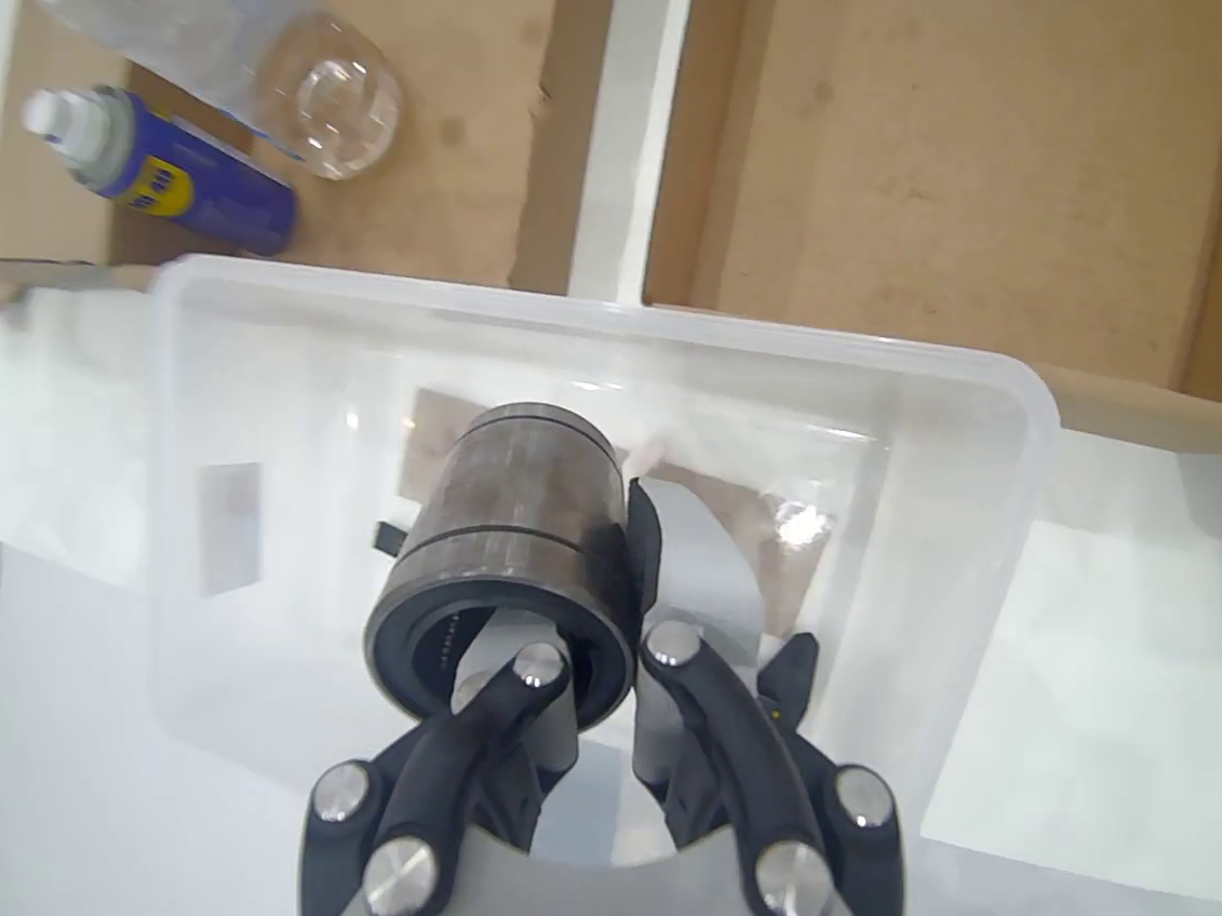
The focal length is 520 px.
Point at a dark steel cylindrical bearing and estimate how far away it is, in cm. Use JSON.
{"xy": [520, 523], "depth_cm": 10.5}
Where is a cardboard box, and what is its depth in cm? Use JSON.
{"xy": [1063, 178], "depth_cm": 18.8}
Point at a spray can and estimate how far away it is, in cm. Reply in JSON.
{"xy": [131, 155], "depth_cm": 18.6}
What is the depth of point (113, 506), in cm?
33.8
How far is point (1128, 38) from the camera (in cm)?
17.3
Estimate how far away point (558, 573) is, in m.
0.099
